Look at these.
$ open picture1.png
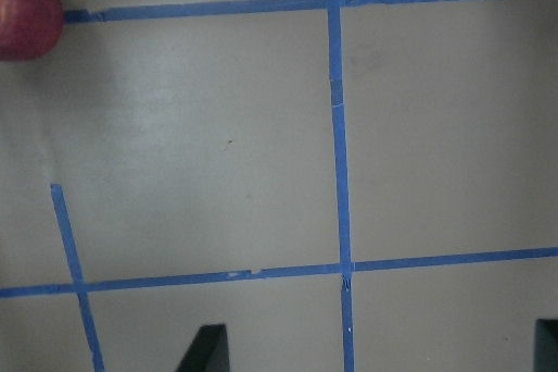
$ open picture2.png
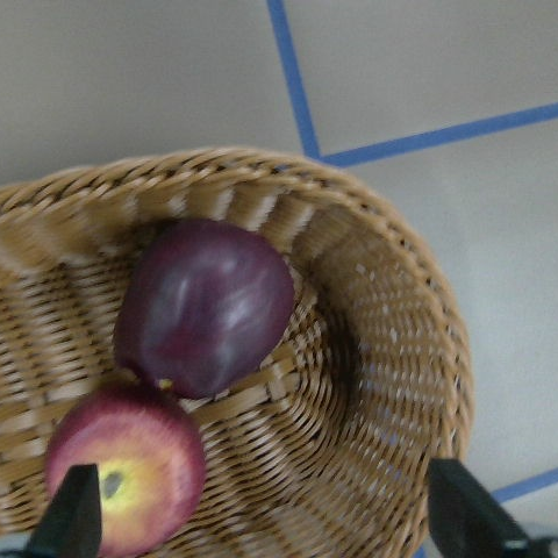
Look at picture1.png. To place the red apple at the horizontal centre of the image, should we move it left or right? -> right
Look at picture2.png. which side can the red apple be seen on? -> left
